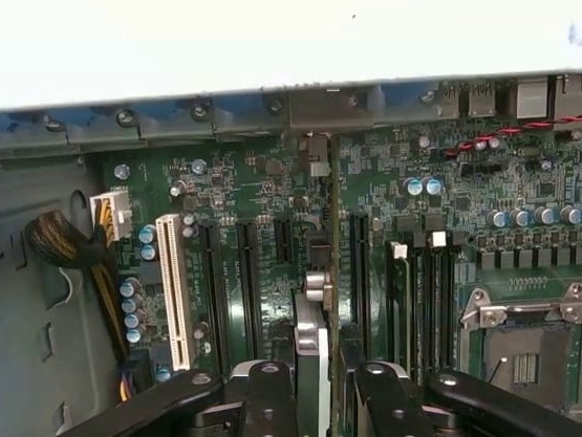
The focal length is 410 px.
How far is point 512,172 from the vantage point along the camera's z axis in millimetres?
221

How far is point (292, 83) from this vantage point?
2.76 inches

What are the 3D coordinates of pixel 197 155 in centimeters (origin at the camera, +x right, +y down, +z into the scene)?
(-5.0, -3.4, 21.9)

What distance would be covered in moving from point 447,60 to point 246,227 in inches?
6.23

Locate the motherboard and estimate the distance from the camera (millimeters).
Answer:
(459,181), 222 millimeters

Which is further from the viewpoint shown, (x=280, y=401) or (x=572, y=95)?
(x=572, y=95)

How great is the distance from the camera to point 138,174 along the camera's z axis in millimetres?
221

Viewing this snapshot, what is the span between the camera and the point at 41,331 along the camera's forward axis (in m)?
0.17

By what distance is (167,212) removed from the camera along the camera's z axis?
0.22m

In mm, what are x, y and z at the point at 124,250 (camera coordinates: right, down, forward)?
(-92, 18, 228)

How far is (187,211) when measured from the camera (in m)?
0.22

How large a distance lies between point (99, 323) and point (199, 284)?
5.7 centimetres

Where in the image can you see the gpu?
(317, 339)

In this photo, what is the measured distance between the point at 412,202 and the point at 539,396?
14.1 cm

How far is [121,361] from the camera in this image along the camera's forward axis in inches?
9.34

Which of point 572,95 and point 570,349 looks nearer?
point 572,95

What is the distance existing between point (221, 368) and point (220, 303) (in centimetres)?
4.0

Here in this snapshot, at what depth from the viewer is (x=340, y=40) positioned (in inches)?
2.70

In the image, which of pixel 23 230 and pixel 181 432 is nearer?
pixel 181 432
